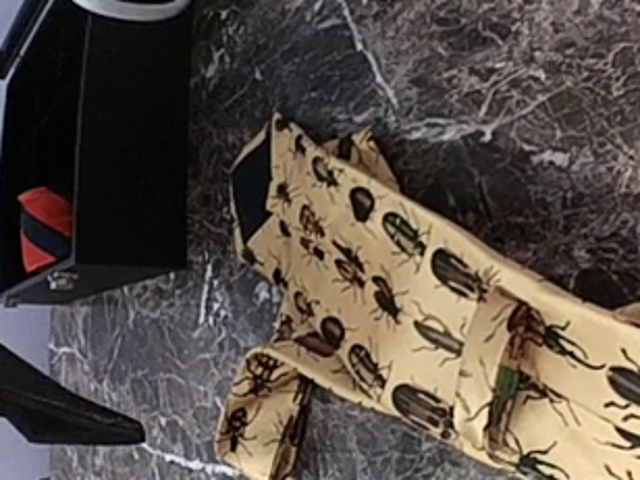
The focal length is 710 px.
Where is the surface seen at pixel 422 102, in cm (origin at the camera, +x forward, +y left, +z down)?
(28.0, -4.1, -5.5)

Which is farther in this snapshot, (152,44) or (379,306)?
(152,44)

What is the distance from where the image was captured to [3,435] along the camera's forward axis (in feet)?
2.626

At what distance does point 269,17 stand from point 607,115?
0.237 metres

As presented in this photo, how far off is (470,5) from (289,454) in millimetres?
222

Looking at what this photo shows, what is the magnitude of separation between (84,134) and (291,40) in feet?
0.499

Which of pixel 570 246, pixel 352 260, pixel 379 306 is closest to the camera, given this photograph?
pixel 570 246

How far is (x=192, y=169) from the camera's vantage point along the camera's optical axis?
1.517ft

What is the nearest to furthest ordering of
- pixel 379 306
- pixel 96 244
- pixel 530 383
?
pixel 530 383 < pixel 379 306 < pixel 96 244

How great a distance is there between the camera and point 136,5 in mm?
419

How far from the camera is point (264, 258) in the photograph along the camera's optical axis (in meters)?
0.360

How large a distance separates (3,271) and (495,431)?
2.024 feet

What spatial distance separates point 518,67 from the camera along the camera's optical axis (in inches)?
9.37

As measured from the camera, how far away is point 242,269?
396 millimetres

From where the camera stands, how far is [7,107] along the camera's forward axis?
712 millimetres

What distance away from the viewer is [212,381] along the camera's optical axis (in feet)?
1.377

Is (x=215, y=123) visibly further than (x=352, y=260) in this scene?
Yes

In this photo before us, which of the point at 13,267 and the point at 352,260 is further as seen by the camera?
the point at 13,267

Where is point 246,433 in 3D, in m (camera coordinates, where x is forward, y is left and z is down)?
(0.332, 0.037, 0.092)

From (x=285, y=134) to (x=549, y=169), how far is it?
15.7 cm

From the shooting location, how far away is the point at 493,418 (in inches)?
7.58

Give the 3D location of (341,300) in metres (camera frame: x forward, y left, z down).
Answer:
(0.281, -0.009, 0.024)

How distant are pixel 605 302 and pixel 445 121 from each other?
9.9cm
